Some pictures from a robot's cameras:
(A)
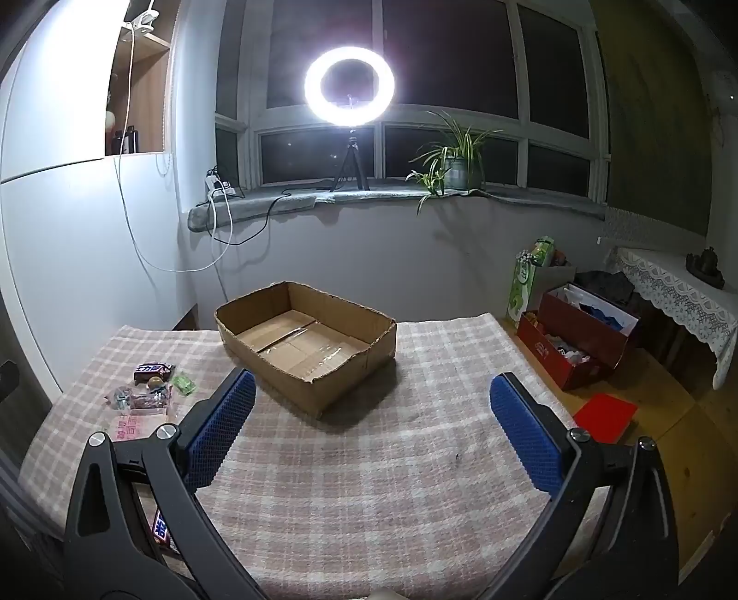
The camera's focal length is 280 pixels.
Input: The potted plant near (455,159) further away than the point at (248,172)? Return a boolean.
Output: false
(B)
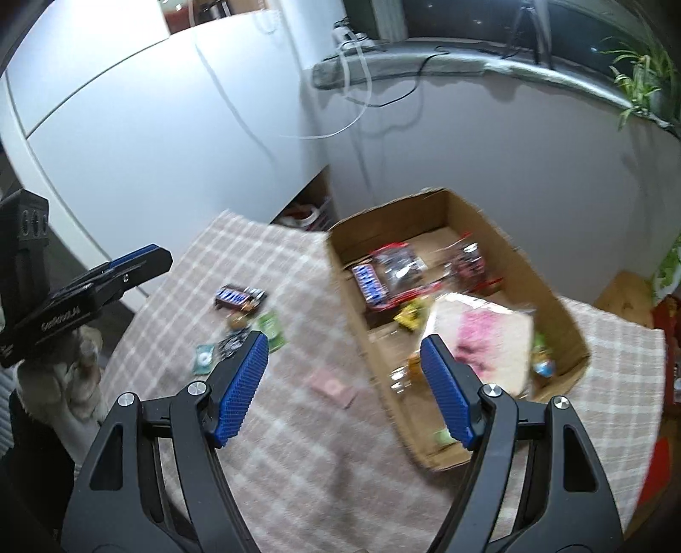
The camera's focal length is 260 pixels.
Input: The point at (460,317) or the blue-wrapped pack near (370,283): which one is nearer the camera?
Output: the point at (460,317)
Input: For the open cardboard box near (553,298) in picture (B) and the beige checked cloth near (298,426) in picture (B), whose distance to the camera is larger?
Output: the beige checked cloth
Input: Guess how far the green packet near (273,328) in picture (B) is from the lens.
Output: 29.1 cm
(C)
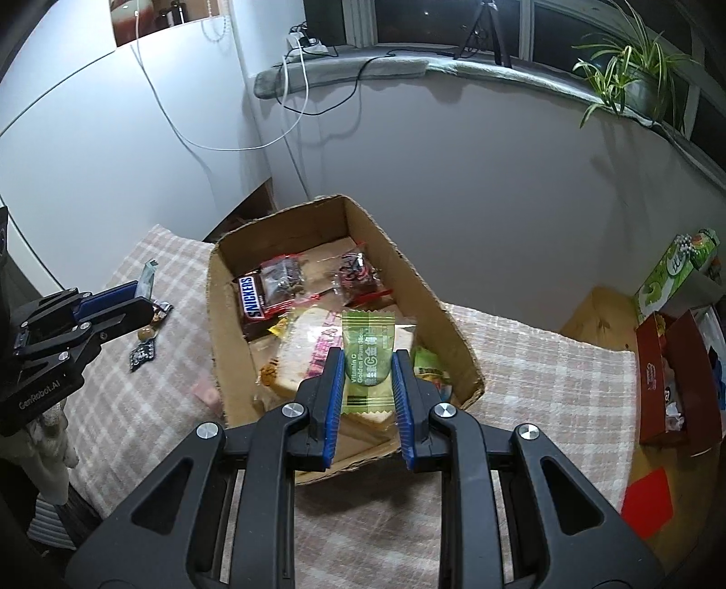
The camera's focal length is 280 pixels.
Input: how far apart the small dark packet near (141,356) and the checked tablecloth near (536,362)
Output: 43.3 cm
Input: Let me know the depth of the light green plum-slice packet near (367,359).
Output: 12.7 cm
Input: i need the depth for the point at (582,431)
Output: 16.9 cm
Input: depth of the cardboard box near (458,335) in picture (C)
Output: 18.5 cm
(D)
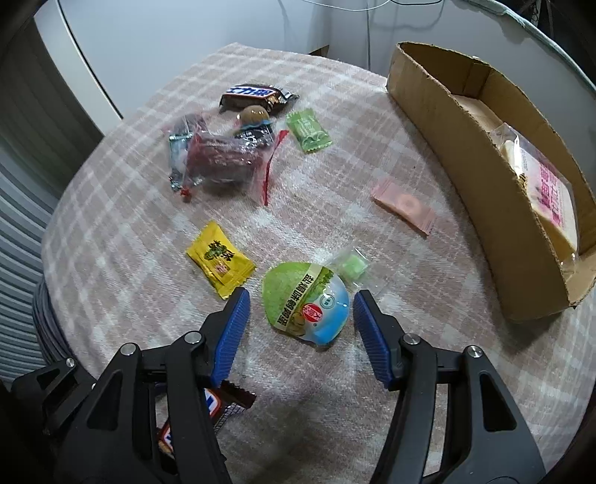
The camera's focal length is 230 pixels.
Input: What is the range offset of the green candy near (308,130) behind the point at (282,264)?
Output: 5.6 cm
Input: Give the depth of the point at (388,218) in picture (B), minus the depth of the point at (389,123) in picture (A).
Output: -104.0 cm
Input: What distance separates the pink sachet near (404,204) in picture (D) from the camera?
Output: 14.1 cm
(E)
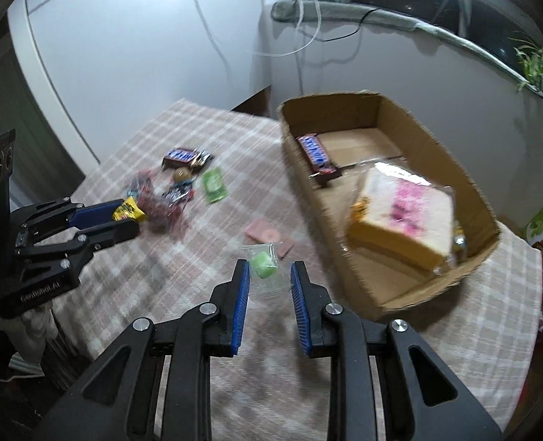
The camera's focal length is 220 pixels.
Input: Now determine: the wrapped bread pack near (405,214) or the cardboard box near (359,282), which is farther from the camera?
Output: the wrapped bread pack
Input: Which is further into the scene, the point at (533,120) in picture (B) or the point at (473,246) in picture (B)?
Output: the point at (533,120) in picture (B)
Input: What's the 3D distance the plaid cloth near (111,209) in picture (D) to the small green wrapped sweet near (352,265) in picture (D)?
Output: 21.7 cm
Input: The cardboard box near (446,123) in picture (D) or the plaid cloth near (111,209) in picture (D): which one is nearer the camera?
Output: the cardboard box
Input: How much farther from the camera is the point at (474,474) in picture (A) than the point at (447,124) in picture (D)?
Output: 9.9 cm
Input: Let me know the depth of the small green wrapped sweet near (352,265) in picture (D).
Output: 13.2 cm
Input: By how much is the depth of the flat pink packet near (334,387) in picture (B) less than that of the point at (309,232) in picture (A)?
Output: 56.7 cm
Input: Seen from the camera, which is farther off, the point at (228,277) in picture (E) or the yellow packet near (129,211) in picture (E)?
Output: the point at (228,277) in picture (E)
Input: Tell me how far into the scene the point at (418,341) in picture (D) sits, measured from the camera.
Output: 7.1 cm
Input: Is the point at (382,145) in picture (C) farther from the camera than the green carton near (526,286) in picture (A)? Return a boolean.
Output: false
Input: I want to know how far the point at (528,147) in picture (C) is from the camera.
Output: 41.8 cm
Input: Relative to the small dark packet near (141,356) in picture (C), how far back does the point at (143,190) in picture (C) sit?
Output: 15.3 cm
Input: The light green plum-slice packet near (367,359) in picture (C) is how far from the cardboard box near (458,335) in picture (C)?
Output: 8.7 cm
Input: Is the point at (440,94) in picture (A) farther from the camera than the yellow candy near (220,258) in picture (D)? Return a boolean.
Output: true
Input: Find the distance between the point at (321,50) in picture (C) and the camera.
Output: 54.8 cm
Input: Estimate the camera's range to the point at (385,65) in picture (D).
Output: 49.5 cm
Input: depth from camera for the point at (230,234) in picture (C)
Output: 27.9 cm
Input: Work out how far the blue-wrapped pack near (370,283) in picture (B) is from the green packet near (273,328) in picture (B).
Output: 12.4 cm
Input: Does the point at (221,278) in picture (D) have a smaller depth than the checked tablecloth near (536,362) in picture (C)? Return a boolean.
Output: true
